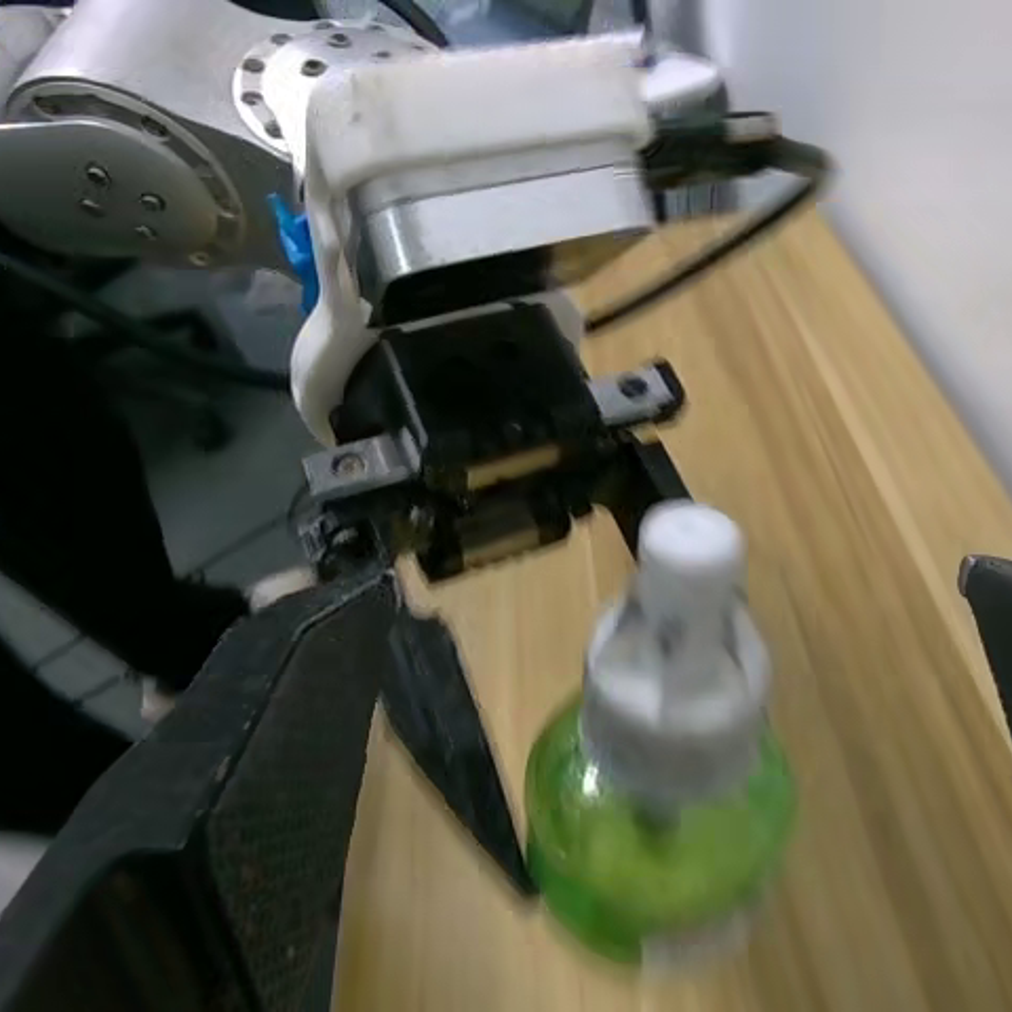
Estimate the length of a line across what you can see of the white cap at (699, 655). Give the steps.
Actual size: about 2.8 cm
Edges: (590, 645), (769, 662)
Size in pixels = sqrt((769 - 590)^2 + (662 - 645)^2) = 180 px
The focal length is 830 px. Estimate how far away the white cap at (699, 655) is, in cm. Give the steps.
Depth = focal length * actual size / size in pixels = 830 * 2.8 / 180 = 12.9 cm
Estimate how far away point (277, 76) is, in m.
0.208
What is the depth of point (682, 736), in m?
0.121
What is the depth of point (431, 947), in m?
0.260
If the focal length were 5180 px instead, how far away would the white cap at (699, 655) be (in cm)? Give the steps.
Depth = focal length * actual size / size in pixels = 5180 * 2.8 / 180 = 80.6 cm
